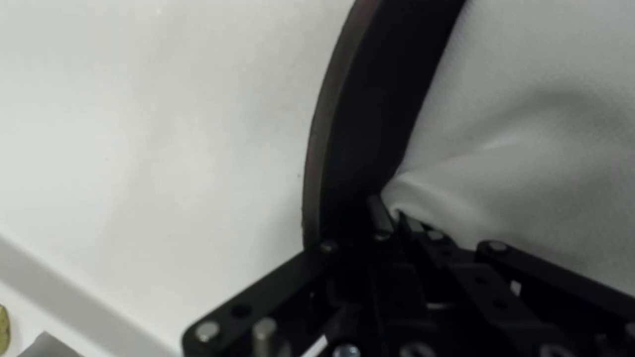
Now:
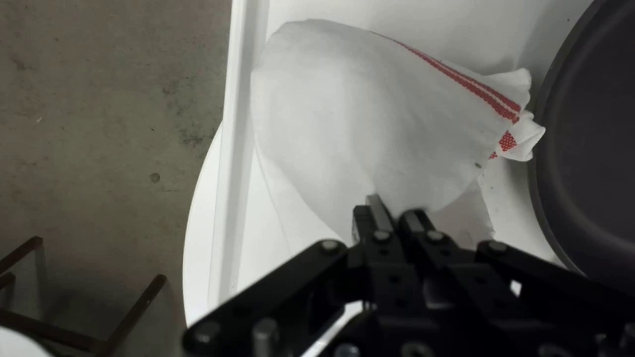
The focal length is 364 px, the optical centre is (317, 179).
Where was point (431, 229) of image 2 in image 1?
on the gripper
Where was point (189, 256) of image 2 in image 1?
out of view
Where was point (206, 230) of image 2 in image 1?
out of view
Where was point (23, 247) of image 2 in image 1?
out of view
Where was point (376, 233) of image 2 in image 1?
on the gripper
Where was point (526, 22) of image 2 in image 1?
out of view
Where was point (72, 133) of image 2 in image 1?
out of view
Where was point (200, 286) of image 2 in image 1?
out of view
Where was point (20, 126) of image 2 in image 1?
out of view
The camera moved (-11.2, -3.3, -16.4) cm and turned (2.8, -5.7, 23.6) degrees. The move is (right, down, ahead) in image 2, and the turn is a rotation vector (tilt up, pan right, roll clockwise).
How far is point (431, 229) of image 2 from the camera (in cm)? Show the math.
Same point in image 1: it moves with the camera, so can't triangulate
Estimated depth ≈ 14.0 cm
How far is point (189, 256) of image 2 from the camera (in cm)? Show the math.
Same point in image 1: out of view, so can't triangulate
Estimated depth ≈ 40.7 cm
